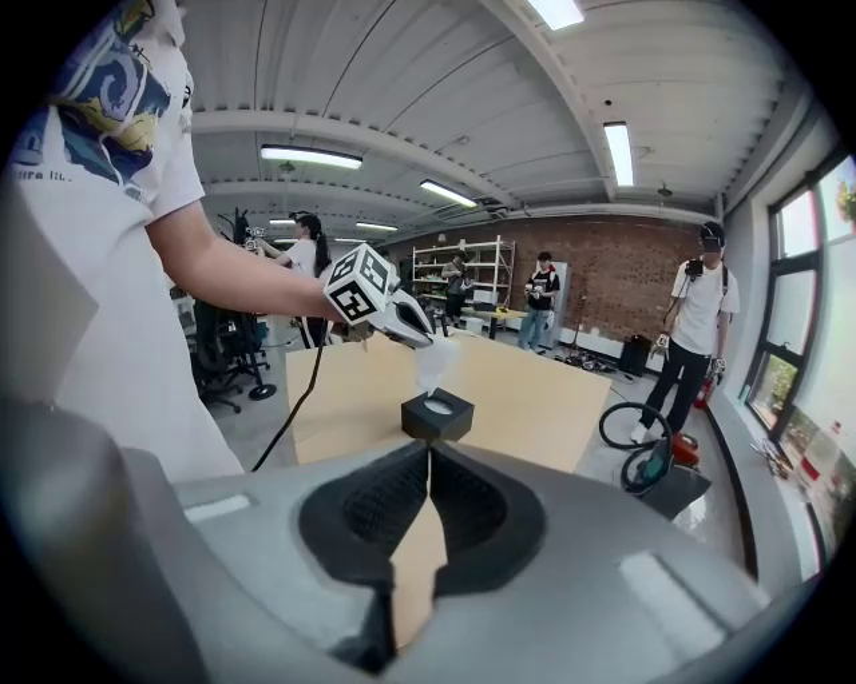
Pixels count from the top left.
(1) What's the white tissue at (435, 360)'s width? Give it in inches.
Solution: That'd be about 2.5 in.
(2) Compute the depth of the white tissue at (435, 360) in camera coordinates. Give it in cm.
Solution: I'd estimate 35.8 cm.
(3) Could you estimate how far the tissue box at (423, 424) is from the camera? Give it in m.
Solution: The depth is 0.372 m.
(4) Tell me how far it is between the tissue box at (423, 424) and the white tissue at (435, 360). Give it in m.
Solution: Straight line: 0.129 m.
